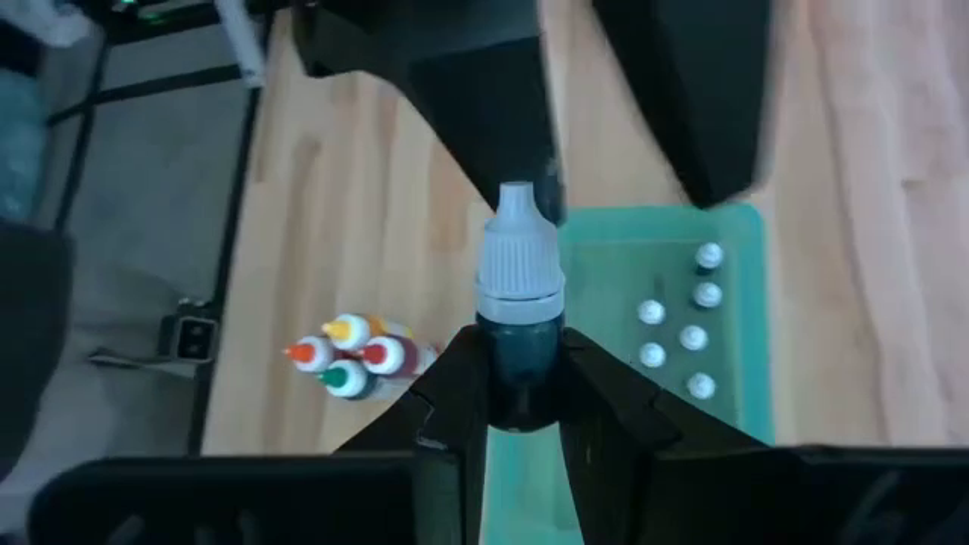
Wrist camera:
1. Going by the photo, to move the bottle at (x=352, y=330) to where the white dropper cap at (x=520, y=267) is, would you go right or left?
right
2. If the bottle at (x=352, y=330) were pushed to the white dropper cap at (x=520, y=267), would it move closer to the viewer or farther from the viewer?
closer
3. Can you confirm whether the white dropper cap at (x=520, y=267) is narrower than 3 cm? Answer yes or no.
yes
